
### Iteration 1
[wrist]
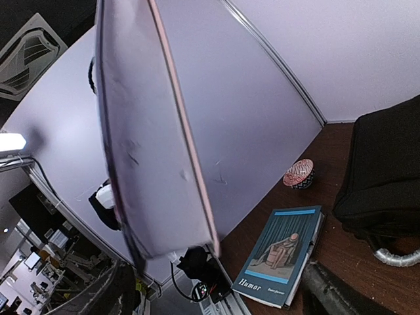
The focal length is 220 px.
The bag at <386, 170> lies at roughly 15.1 inches from the camera.
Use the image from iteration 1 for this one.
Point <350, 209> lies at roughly 15.0 inches from the camera.
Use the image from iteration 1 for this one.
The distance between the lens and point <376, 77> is 20.9 inches.

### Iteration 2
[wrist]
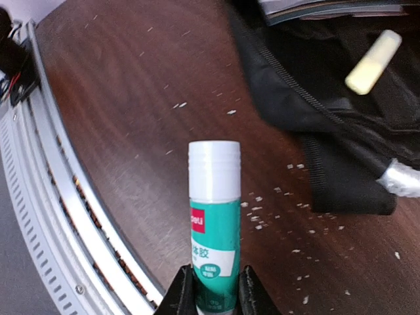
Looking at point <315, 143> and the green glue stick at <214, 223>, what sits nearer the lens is the green glue stick at <214, 223>.
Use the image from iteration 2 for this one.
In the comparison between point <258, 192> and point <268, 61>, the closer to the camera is point <268, 61>.
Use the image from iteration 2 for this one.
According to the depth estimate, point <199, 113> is 8.5 inches from the camera.

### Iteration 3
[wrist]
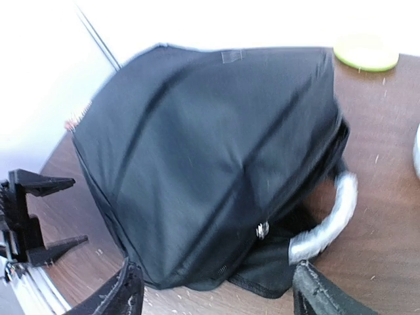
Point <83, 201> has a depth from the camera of 16.4 inches.
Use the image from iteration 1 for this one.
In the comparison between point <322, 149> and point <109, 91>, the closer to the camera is point <109, 91>.
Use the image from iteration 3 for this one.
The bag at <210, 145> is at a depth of 6.6 inches.
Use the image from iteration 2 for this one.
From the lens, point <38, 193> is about 8.2 inches away.
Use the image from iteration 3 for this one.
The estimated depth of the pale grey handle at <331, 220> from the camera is 6.7 inches.
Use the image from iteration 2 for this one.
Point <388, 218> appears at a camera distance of 6.4 inches.
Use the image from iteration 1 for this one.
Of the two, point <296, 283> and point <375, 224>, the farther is point <296, 283>.
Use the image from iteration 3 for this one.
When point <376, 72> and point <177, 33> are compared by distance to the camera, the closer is point <376, 72>.
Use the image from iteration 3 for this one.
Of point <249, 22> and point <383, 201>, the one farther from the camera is point <249, 22>.
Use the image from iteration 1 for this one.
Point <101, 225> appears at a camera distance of 28.5 inches.
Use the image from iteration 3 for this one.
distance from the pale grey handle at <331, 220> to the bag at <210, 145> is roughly 4.9 inches
